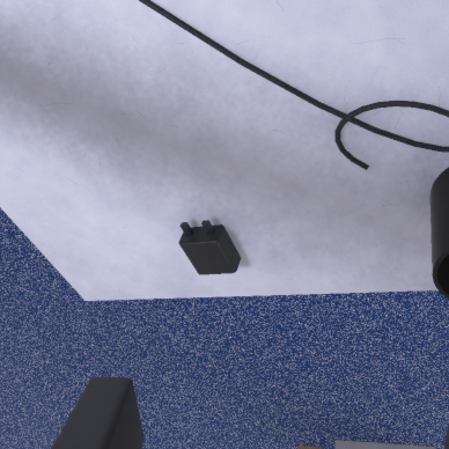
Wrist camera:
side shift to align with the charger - Left 3.0 in.
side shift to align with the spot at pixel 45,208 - Left 9.6 in.
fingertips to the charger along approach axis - 11.7 in.
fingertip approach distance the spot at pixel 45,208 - 13.6 in.
